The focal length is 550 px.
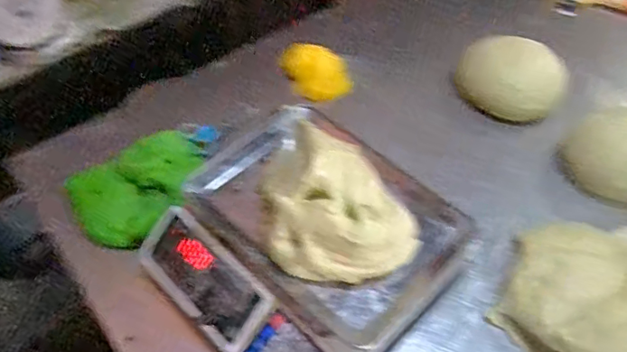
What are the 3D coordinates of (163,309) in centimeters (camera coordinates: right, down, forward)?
(-19.4, 17.3, 71.4)

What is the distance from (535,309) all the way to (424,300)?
0.14 meters

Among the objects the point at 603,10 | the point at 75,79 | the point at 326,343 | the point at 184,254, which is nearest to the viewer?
the point at 326,343

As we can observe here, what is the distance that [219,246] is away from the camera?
670 mm

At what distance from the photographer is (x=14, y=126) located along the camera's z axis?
117.8 centimetres

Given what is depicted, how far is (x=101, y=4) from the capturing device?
4.175 feet

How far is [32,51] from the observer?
3.780ft

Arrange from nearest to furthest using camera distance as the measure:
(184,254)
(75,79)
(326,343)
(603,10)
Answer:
(326,343) → (184,254) → (603,10) → (75,79)

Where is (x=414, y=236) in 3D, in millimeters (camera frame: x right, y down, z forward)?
(119, 72, 652)

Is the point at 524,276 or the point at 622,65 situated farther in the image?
the point at 622,65

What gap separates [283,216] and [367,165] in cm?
11.9

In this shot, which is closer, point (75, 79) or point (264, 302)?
point (264, 302)

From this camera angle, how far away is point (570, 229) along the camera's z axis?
0.77 meters

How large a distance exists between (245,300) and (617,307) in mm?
447

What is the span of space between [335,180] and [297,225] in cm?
6.9

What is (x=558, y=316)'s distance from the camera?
669 mm

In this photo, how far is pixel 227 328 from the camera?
65.9 cm

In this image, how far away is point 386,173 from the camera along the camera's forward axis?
69.8 cm

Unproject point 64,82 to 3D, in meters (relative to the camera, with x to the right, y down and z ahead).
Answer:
(-0.547, -0.206, 1.208)

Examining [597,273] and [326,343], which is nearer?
[326,343]

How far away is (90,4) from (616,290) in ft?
3.87

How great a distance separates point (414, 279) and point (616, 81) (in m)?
0.76

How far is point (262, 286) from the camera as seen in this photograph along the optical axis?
0.65 m
